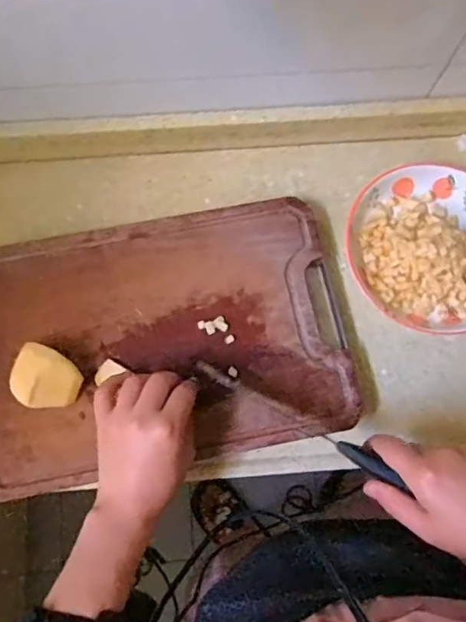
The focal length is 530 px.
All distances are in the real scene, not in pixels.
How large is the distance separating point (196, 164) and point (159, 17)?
151 mm

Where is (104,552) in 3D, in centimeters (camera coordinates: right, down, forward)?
(-9.5, 17.8, 39.2)

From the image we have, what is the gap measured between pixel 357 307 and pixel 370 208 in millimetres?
109

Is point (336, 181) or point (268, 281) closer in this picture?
point (268, 281)

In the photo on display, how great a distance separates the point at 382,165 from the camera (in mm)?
599

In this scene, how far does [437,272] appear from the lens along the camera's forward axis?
528mm

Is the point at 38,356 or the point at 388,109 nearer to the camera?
the point at 38,356

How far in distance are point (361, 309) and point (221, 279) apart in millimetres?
146

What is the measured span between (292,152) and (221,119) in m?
0.096

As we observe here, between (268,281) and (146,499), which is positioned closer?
(146,499)

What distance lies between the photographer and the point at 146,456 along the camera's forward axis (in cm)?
41.3

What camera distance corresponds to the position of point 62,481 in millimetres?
473

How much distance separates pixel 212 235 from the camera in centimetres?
53.6

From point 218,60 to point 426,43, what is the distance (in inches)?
8.36

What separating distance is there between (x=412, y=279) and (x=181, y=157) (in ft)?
0.899

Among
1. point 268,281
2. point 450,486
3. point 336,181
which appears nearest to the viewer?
point 450,486

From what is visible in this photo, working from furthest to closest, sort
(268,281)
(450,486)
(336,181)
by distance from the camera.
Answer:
(336,181), (268,281), (450,486)

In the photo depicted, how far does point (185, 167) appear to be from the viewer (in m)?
0.577

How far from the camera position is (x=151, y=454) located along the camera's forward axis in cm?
41.3

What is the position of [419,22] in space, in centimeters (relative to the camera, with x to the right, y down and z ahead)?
(18.5, -28.6, 53.4)

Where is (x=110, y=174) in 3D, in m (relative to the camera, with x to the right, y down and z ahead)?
(-0.134, -0.149, 0.577)

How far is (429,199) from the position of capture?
0.577 metres

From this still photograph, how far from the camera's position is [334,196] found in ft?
1.902
